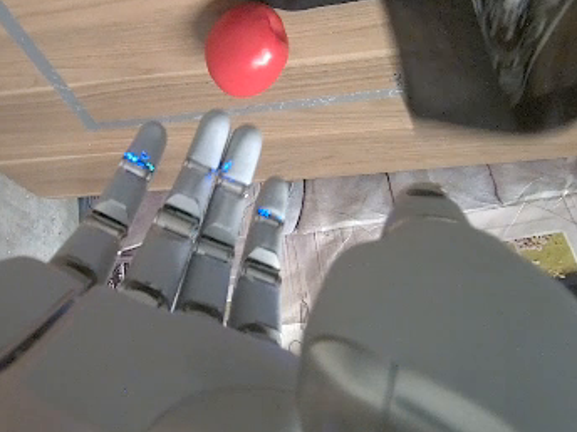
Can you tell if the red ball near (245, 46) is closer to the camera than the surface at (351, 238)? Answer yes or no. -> Yes
